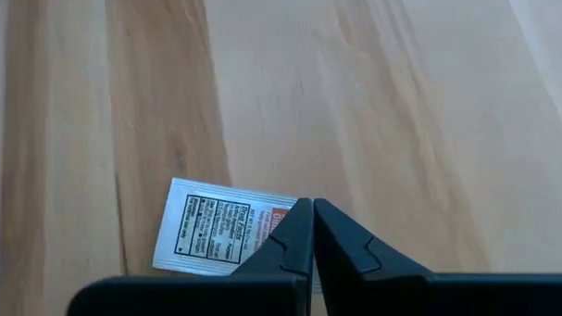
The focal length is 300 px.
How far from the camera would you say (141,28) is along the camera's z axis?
125mm

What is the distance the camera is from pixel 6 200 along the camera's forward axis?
110 millimetres

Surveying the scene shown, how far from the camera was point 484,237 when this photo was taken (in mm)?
104

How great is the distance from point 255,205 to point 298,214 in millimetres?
23

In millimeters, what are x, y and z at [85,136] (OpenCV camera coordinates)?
(-74, -8, 115)

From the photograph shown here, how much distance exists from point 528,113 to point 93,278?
0.565 ft

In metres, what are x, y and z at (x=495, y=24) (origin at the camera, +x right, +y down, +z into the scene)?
(0.090, -0.056, 0.123)

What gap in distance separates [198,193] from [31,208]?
0.061m

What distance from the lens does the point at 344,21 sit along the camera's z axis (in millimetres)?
124

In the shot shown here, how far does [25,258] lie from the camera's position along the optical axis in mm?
105

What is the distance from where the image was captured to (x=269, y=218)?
105mm

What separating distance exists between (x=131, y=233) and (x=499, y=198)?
13.4cm

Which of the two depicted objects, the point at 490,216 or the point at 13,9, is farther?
the point at 13,9

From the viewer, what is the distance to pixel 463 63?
0.390ft

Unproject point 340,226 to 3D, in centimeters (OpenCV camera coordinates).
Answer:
(1.6, 1.8, 8.0)

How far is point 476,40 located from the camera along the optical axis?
121mm

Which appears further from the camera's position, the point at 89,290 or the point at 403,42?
the point at 403,42

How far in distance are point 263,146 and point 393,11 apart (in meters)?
0.080

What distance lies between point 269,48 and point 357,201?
70 millimetres

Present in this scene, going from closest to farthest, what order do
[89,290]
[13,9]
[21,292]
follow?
1. [89,290]
2. [21,292]
3. [13,9]

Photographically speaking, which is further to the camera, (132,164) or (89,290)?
(132,164)

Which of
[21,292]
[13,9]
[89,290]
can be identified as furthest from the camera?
[13,9]

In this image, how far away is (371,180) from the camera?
109mm
